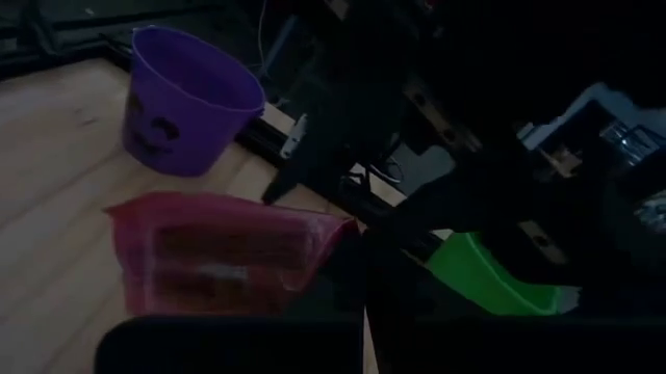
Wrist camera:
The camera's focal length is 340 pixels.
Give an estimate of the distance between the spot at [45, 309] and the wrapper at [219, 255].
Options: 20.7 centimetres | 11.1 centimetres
20.7 centimetres
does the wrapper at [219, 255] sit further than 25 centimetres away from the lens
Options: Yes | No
No
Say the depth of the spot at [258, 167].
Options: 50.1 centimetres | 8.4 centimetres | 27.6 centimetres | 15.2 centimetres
50.1 centimetres
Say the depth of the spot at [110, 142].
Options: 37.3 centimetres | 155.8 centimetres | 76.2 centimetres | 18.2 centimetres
37.3 centimetres
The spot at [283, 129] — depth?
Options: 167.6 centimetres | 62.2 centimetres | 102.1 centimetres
62.2 centimetres
